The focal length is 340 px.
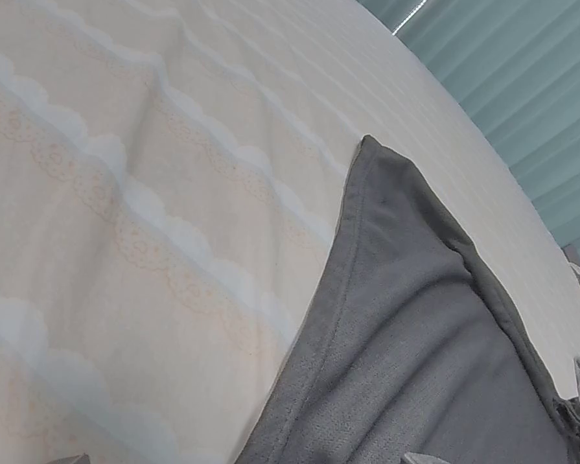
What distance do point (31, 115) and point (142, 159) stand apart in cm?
5.7

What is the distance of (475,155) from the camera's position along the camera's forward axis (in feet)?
2.482

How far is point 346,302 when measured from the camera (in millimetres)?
182

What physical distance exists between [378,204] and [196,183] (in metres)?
0.150

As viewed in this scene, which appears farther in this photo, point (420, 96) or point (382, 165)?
point (420, 96)

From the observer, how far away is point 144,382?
0.102 m

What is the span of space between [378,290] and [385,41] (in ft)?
2.917

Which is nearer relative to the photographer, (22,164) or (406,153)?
(22,164)

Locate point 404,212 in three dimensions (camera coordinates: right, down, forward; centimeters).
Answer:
(9.7, -1.8, 28.8)

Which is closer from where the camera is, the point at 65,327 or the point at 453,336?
the point at 65,327

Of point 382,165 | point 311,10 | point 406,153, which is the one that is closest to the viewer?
point 382,165

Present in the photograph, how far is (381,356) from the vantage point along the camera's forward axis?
0.175m

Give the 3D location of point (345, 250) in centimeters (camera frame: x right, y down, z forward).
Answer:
(3.4, 1.1, 20.7)

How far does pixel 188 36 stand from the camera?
0.810ft

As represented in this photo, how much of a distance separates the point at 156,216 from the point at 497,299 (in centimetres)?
34.5

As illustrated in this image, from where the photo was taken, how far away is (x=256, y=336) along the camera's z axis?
0.141 metres

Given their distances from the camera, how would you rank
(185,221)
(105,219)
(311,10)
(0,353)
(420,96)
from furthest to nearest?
(420,96)
(311,10)
(185,221)
(105,219)
(0,353)

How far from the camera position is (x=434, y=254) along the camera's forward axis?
28.0cm

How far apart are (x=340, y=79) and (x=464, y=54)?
1.265 m

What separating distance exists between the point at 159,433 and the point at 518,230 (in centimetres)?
80.1

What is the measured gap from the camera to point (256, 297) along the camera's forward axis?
0.152 meters

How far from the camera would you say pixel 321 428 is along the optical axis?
0.129 meters

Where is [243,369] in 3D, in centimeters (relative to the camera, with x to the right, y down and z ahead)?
(-1.8, 5.6, 12.9)
